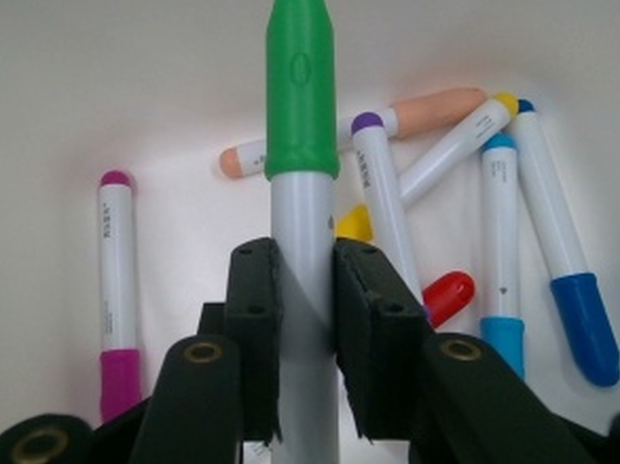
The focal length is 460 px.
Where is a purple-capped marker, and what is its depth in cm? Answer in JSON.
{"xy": [115, 297], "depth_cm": 21.3}
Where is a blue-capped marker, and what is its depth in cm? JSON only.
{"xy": [563, 253], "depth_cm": 20.1}
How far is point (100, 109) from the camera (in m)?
0.20
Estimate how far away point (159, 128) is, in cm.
22.2
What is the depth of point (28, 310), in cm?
17.5
